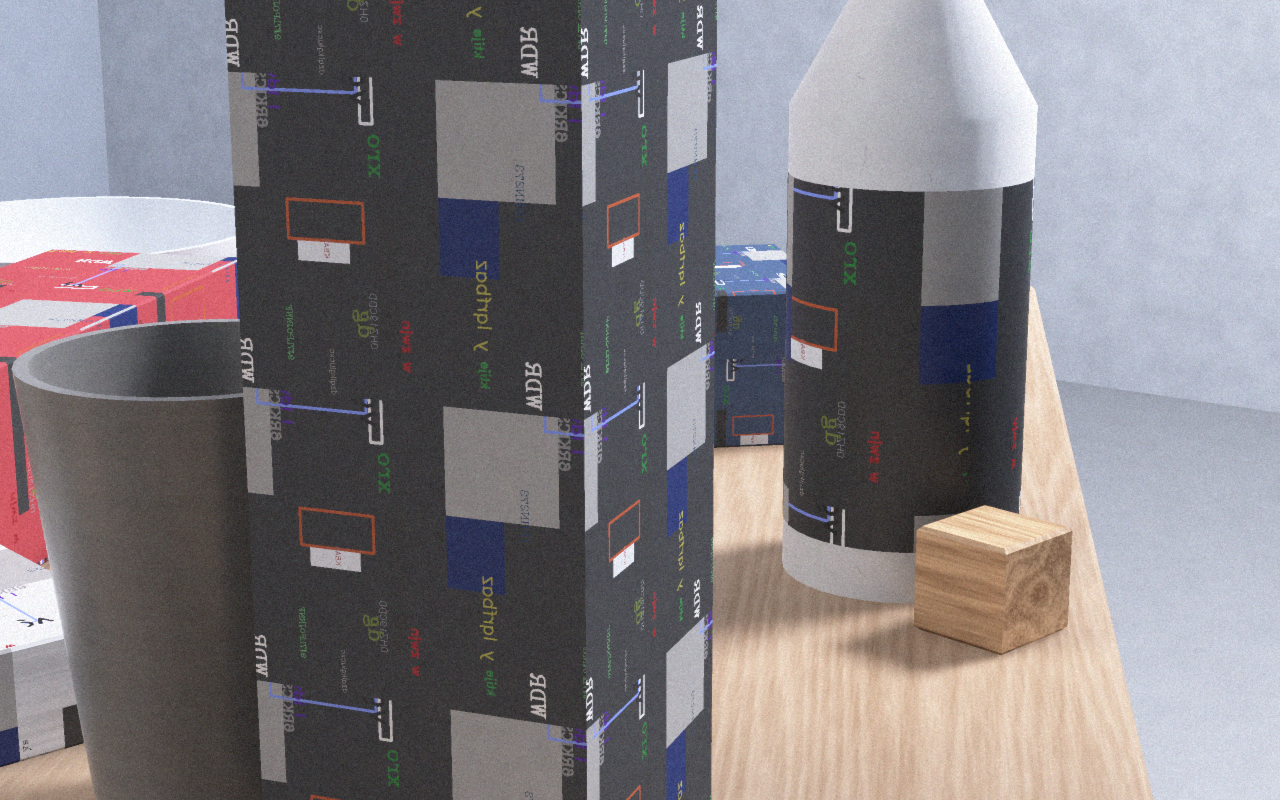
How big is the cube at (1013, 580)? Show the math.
Real size ≈ 4.1 cm
Opposite edges: (915, 576), (1069, 583)
Size in pixels = √((1069 - 915)² + (583 - 576)²) = 154 px
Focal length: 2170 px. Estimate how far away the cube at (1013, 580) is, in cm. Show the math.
Depth = focal length · real size / size in pixels = 2170 · 4.1 / 154 = 57.8 cm
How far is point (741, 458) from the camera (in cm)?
75.9
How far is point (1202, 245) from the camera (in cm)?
353.2
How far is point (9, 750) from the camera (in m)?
0.50
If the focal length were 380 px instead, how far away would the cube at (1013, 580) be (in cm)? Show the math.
Depth = focal length · real size / size in pixels = 380 · 4.1 / 154 = 10.1 cm
